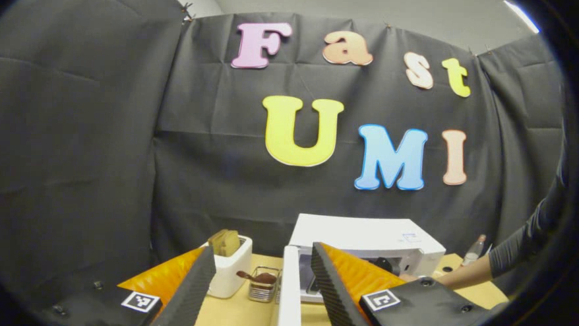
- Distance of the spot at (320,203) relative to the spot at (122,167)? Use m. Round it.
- around 0.85 m
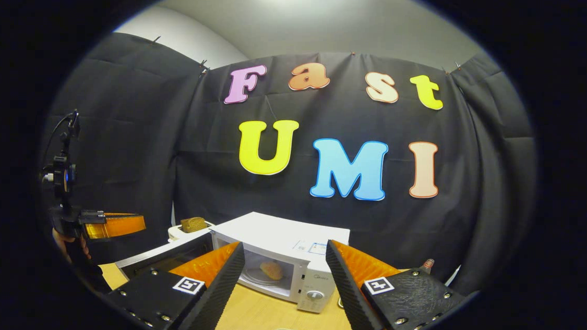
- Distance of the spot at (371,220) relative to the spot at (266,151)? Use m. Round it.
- around 0.60 m
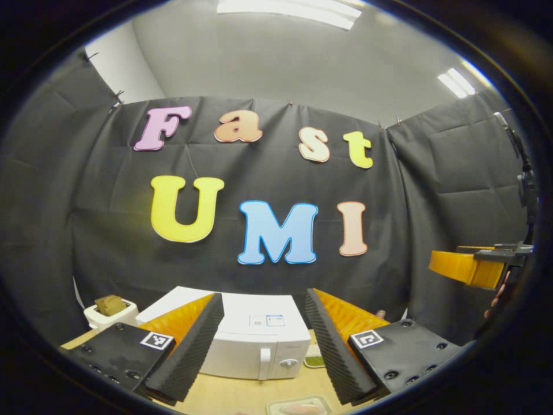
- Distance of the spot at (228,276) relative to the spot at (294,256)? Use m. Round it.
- around 0.32 m
